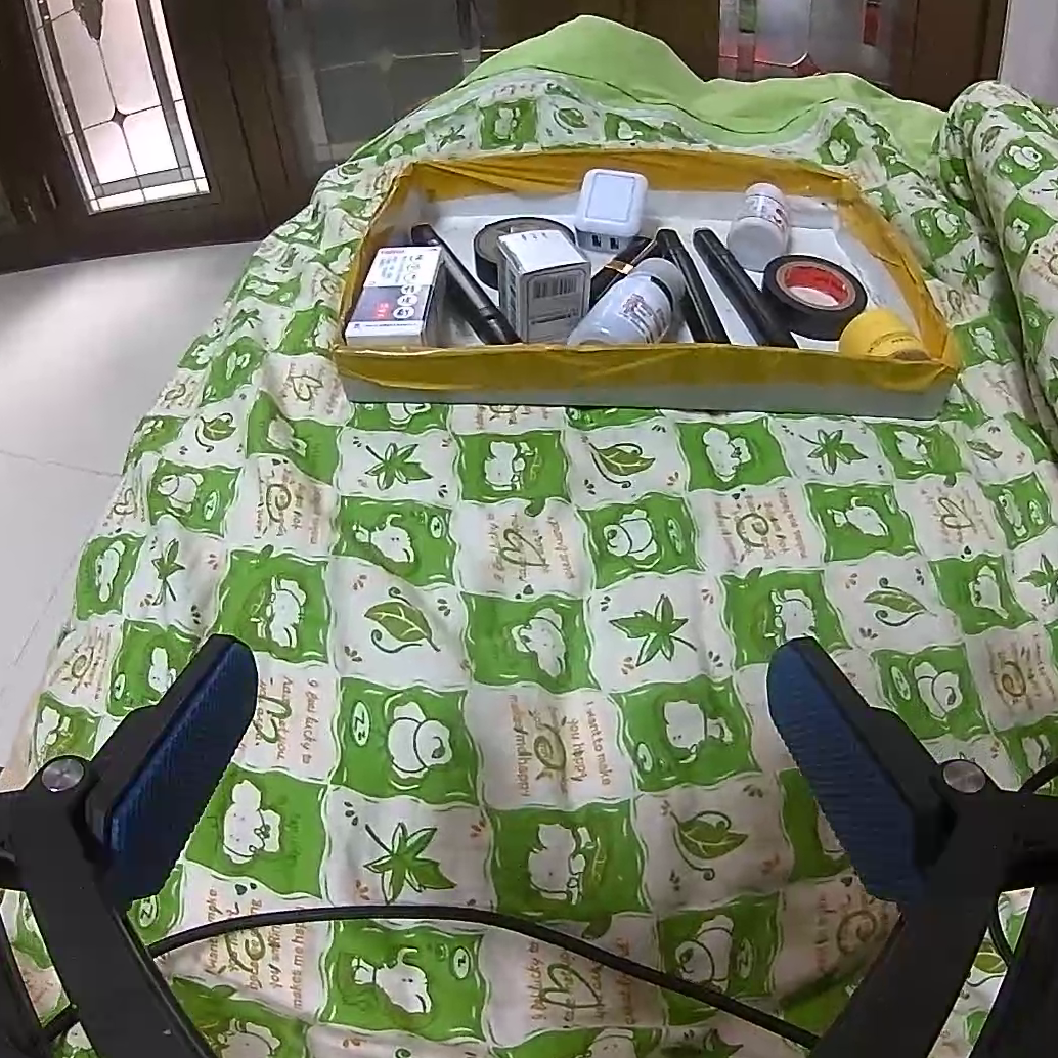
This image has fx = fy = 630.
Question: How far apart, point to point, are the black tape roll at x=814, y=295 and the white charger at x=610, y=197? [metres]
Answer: about 0.133 m

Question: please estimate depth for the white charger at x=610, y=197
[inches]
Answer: about 13.6 in

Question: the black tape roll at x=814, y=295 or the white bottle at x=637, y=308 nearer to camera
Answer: the white bottle

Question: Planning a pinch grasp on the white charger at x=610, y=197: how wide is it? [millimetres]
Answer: about 39 mm

